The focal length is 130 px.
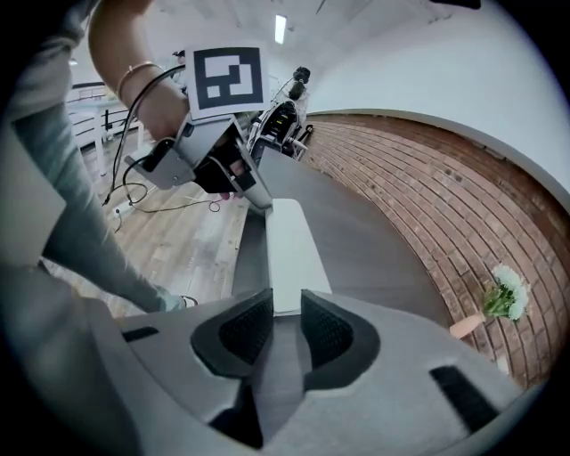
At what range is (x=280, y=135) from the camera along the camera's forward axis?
4.647 feet

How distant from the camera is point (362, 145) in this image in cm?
108.5

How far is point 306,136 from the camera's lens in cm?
271.8

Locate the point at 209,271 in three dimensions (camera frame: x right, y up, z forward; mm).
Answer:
(-512, -316, 798)

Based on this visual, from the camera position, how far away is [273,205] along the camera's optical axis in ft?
0.659

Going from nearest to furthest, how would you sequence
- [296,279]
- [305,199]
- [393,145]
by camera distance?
[296,279] < [305,199] < [393,145]

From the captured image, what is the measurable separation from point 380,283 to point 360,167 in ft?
3.728

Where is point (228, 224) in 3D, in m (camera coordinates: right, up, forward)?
(-0.524, -0.010, 1.154)

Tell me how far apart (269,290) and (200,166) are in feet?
0.506

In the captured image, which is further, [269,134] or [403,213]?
[269,134]

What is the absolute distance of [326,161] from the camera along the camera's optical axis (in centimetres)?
165.0

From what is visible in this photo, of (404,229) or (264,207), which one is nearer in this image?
(264,207)

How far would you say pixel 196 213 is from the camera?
3.531 feet

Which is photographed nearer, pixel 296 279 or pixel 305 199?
pixel 296 279

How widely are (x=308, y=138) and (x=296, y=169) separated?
8.845ft

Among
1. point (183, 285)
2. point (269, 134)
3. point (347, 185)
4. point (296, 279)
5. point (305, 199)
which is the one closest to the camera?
point (296, 279)

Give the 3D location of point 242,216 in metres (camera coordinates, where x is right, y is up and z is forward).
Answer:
(-0.440, 0.069, 1.308)

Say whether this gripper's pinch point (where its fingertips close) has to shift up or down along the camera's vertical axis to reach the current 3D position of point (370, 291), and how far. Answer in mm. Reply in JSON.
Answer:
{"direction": "down", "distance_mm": 63}

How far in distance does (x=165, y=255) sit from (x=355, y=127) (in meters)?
2.093

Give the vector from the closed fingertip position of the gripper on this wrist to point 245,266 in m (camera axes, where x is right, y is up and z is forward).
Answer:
(-0.036, 0.009, 0.026)

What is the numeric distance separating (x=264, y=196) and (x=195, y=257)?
91.1 centimetres

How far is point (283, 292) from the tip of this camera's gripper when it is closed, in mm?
17

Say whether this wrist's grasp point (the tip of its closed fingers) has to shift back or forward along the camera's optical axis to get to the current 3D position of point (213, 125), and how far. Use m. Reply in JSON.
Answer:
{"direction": "back", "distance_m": 0.021}

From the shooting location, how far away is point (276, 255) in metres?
0.142

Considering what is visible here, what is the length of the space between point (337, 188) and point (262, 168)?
0.383 meters

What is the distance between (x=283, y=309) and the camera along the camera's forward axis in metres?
0.110

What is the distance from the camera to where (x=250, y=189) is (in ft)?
0.508
